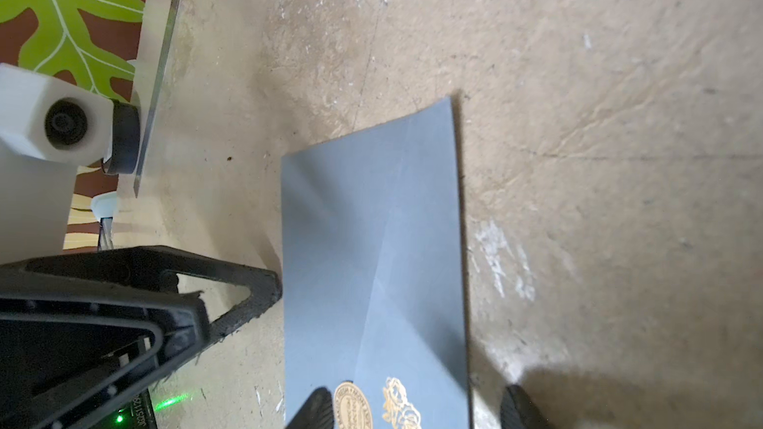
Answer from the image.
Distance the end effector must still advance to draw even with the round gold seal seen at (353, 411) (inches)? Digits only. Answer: 1.1
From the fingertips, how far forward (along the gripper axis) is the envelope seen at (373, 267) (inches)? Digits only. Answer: 1.9
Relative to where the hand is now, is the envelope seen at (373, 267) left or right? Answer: left
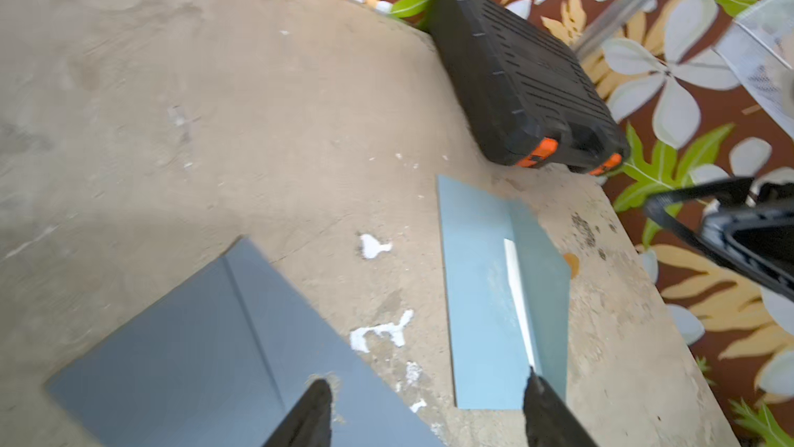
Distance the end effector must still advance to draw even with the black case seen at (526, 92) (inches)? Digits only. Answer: 16.5
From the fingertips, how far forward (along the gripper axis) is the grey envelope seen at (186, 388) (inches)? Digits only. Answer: 2.4
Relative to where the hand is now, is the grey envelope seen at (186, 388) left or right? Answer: left
